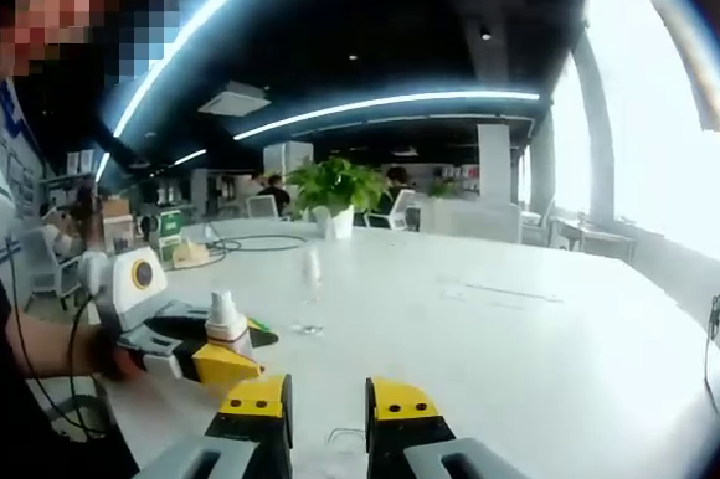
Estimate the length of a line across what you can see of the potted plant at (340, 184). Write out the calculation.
Actual span ~ 24.9 cm
Endpoints: (313, 212), (360, 165)
Apparent span = sqrt((360 - 313)**2 + (212 - 165)**2) = 66 px
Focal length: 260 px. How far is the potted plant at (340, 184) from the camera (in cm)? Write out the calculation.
Depth = focal length * actual span / apparent span = 260 * 24.9 / 66 = 98.1 cm
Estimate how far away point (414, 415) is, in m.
0.069
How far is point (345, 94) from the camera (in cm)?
345.1
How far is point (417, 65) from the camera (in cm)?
252.7
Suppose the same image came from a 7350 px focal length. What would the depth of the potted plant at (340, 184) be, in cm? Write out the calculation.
Depth = focal length * actual span / apparent span = 7350 * 24.9 / 66 = 2773.0 cm
